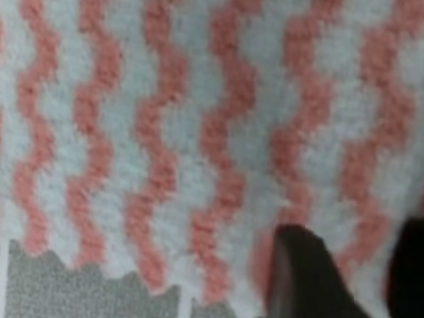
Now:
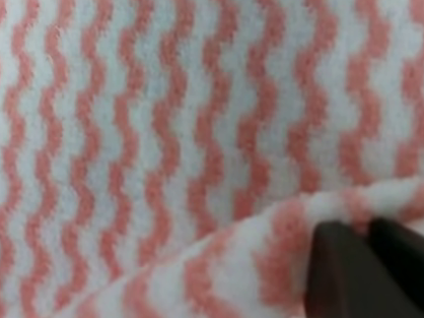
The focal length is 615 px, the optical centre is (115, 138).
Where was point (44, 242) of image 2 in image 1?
out of view
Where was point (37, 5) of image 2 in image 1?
out of view
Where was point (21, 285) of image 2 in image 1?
out of view
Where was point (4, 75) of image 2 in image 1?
out of view
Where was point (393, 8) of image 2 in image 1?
out of view
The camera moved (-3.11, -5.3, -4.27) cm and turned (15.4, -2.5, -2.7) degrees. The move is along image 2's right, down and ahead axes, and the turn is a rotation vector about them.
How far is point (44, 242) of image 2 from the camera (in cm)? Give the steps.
Match in image 1: out of view, so can't triangulate
Depth: about 20.7 cm
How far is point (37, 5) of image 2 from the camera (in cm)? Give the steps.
Match in image 1: out of view, so can't triangulate
Depth: about 21.5 cm
